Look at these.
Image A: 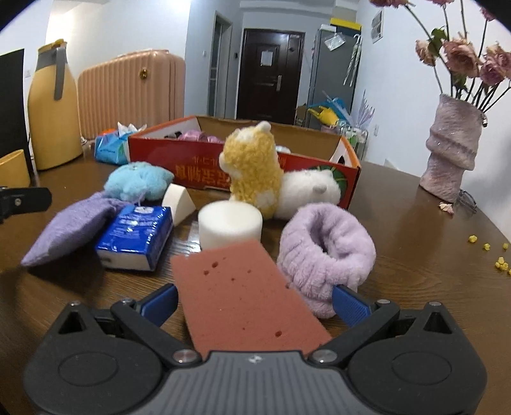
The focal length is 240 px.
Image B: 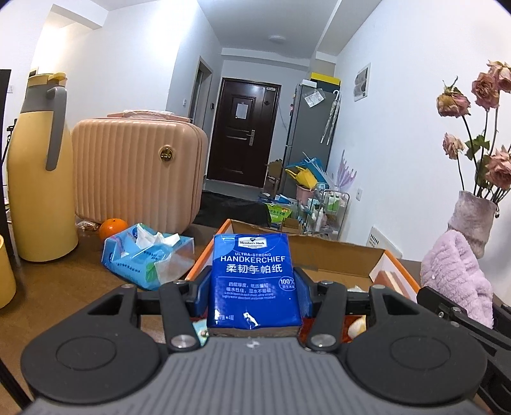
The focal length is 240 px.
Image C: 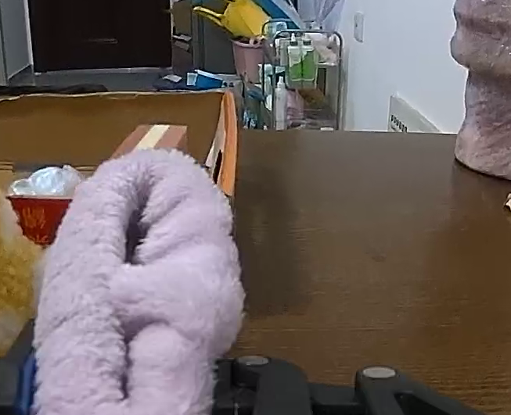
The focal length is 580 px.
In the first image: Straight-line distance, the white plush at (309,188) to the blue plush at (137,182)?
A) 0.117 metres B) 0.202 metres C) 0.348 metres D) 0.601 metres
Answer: B
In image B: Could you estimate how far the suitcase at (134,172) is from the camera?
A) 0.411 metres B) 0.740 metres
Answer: A
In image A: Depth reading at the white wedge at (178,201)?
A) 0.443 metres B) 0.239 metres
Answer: B
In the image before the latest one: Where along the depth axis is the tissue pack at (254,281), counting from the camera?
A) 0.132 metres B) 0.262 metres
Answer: A
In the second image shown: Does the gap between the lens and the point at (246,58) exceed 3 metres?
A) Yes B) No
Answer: A
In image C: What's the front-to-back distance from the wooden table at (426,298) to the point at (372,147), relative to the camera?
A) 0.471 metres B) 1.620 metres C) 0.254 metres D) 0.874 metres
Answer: C
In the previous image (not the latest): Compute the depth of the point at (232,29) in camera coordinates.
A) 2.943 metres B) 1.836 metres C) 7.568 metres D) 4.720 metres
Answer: A
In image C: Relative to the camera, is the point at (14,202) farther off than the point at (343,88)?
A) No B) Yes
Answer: A
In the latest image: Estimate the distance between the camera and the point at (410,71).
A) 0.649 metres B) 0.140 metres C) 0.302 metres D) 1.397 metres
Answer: D
